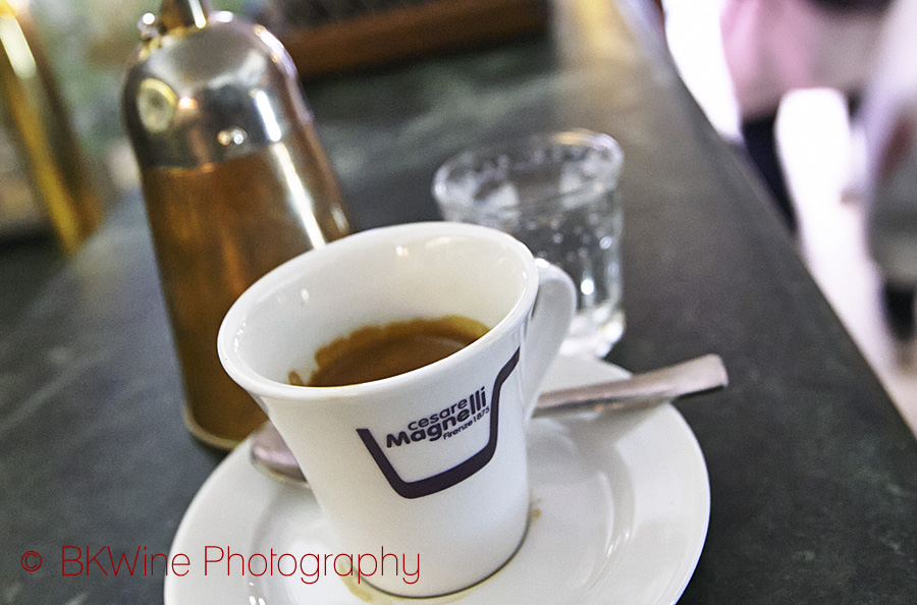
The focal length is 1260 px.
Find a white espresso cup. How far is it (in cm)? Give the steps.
Pixel: (420, 418)
Edge pixels: (374, 231), (450, 592)
Size in the image = sqrt((450 - 374)**2 + (592 - 231)**2) = 369 px
Actual size ~ 7.6 cm
Distance = focal length * actual size / size in the image = 1260 * 7.6 / 369 = 26.0 cm
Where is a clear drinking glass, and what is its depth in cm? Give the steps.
Pixel: (551, 216)
Edge pixels: (496, 147), (623, 332)
Size in the image = sqrt((623 - 496)**2 + (332 - 147)**2) = 224 px
Actual size ~ 6.3 cm
Distance = focal length * actual size / size in the image = 1260 * 6.3 / 224 = 35.4 cm
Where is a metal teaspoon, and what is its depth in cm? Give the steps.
Pixel: (548, 403)
Edge pixels: (255, 460), (723, 371)
Size in the image = sqrt((723 - 255)**2 + (460 - 371)**2) = 476 px
Actual size ~ 11.1 cm
Distance = focal length * actual size / size in the image = 1260 * 11.1 / 476 = 29.4 cm
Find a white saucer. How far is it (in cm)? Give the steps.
Pixel: (569, 541)
Edge pixels: (169, 557), (707, 496)
Size in the image = sqrt((707 - 169)**2 + (557 - 496)**2) = 541 px
Actual size ~ 11.8 cm
Distance = focal length * actual size / size in the image = 1260 * 11.8 / 541 = 27.5 cm
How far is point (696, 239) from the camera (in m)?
0.396
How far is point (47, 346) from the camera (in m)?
0.421
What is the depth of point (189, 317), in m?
0.321
